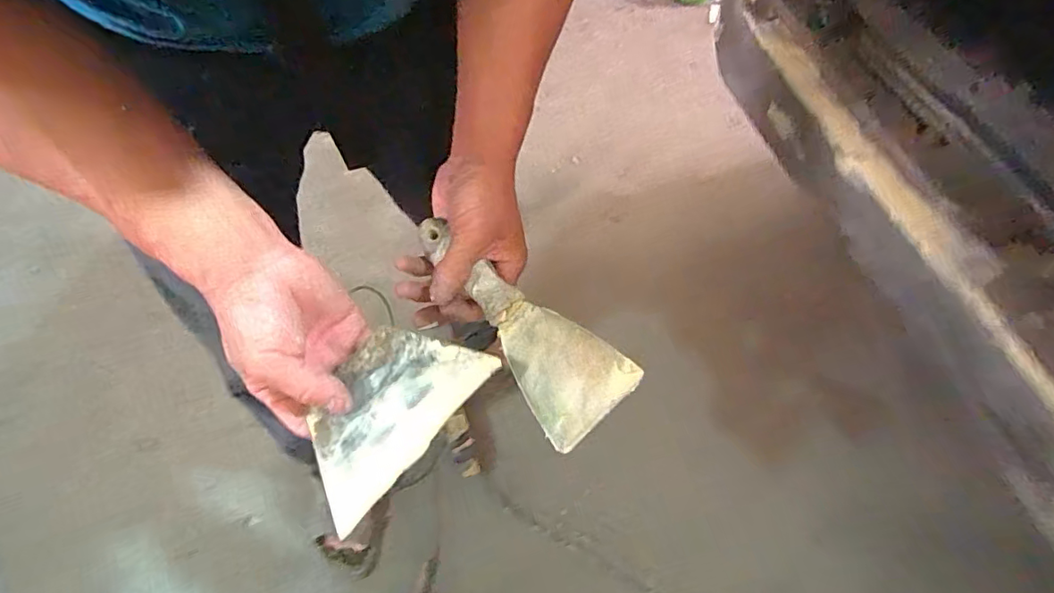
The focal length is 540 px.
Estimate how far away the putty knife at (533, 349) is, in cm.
38.9
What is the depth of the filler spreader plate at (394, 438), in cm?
34.9
